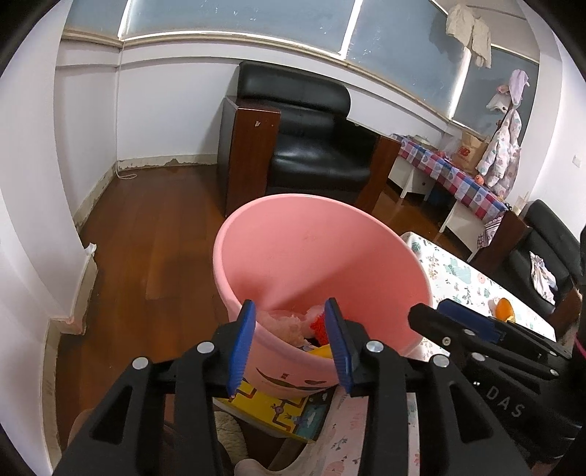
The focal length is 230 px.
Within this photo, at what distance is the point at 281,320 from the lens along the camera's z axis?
301 millimetres

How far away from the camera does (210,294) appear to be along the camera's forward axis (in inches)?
28.78

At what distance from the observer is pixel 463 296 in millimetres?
264

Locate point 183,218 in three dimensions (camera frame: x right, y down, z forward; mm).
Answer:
(-524, -151, 1003)

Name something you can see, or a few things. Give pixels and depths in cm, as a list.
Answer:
- pink plastic bin [314, 256]: 33.3 cm
- wrap [282, 322]: 29.6 cm
- yellow printed box [271, 409]: 27.6 cm

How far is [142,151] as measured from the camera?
1256mm

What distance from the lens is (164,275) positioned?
0.738 metres

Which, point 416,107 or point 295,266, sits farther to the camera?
point 416,107

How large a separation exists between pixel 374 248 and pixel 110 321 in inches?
31.13

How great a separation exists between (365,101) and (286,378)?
197.4 centimetres

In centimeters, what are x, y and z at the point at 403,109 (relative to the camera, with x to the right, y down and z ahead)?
(103.9, -129.8, 162.0)

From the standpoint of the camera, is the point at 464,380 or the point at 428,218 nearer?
the point at 464,380

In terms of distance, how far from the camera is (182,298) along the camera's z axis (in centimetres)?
69.1

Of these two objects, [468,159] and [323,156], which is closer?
[323,156]

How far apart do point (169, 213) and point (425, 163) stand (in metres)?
1.887

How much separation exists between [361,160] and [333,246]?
0.998 meters

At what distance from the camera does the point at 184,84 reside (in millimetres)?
1061

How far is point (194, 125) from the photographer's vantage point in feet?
4.250
